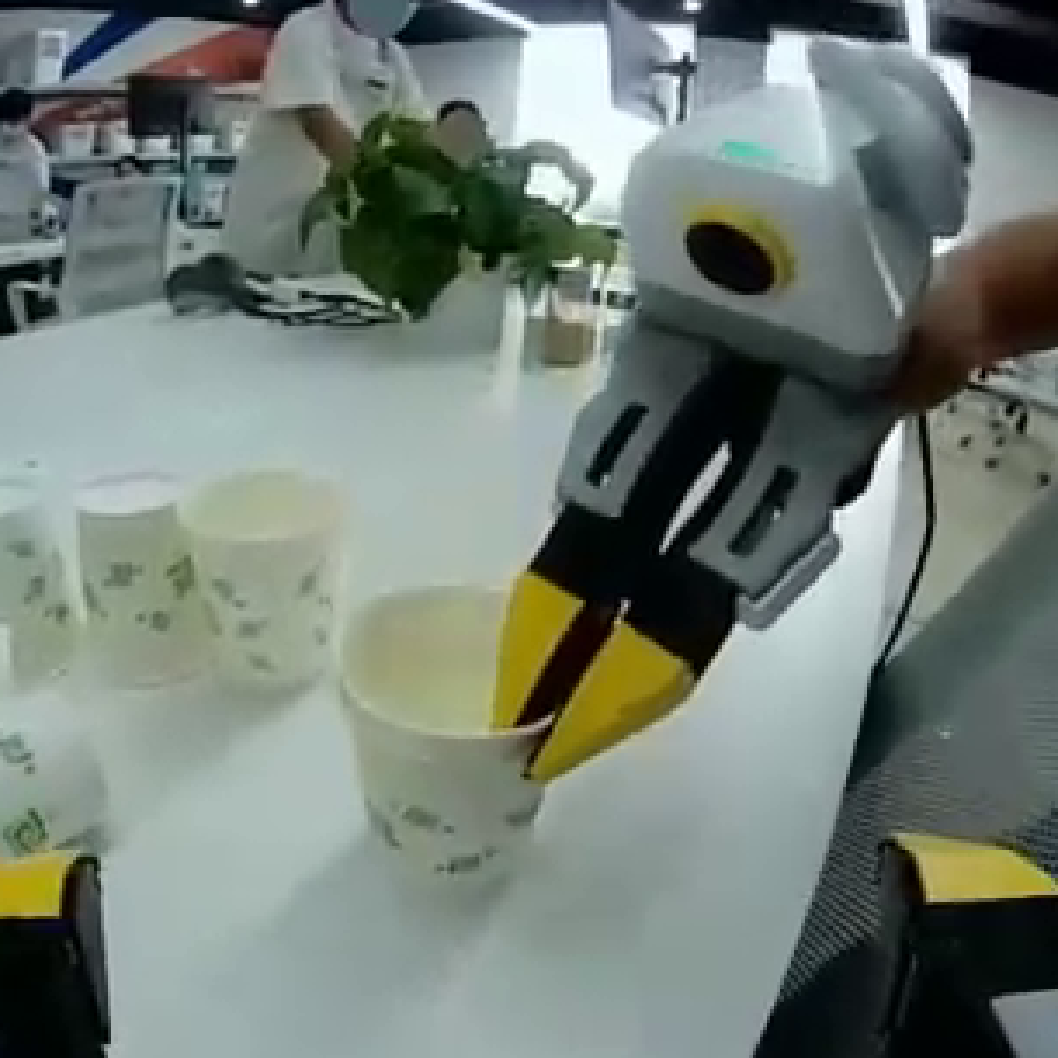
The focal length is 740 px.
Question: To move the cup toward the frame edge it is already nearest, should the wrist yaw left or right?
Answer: right

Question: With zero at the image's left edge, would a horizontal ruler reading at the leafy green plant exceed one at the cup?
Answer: yes

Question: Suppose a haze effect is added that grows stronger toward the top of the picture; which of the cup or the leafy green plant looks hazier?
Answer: the leafy green plant

